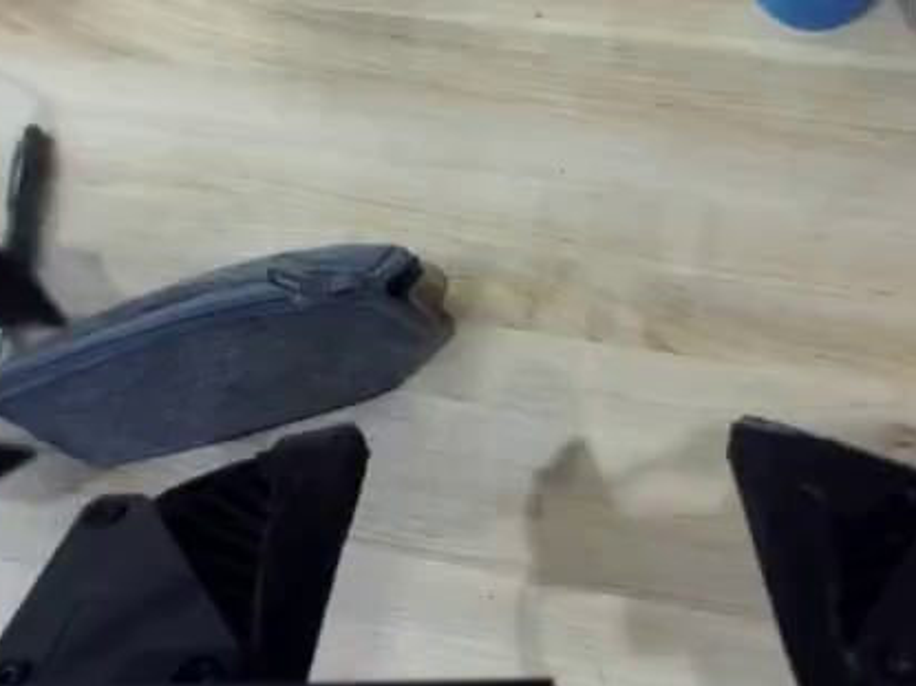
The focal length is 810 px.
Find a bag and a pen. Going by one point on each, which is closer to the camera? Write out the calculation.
Bag: pixel (224, 351), depth ~ 40.6 cm
Pen: pixel (29, 181), depth ~ 50.0 cm
Comparison: 40.6 < 50.0
Answer: bag
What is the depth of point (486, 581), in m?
0.449
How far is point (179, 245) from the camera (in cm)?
49.1
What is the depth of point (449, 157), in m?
0.482
